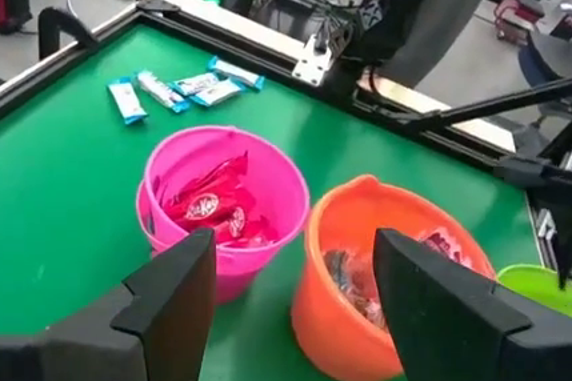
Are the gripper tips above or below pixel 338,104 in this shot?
below

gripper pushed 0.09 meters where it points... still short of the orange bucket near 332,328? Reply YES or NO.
YES

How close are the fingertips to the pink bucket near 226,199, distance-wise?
0.306 meters

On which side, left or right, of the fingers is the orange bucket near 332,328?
right

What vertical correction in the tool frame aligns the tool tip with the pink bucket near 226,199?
0.106 meters down

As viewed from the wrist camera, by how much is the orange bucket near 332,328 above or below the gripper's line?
0.160 meters down

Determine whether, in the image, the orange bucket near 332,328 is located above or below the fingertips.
below

